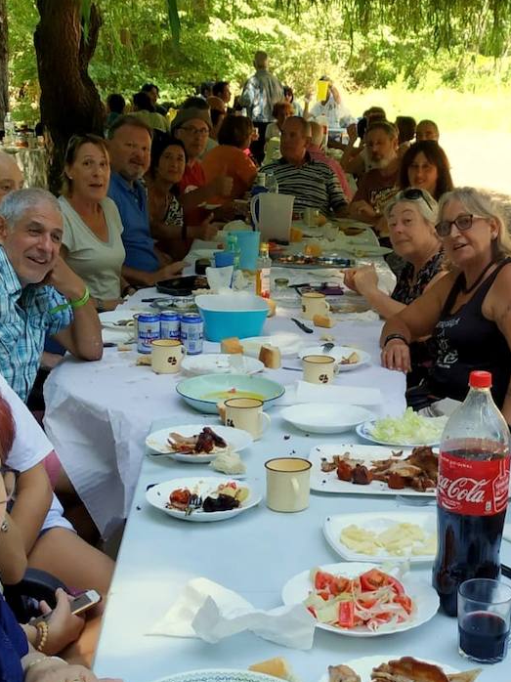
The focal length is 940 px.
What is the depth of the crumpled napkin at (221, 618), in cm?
172.7
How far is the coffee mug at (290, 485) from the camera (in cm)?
231.6
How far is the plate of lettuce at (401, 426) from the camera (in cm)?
284.0
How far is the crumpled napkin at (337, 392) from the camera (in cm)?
325.2
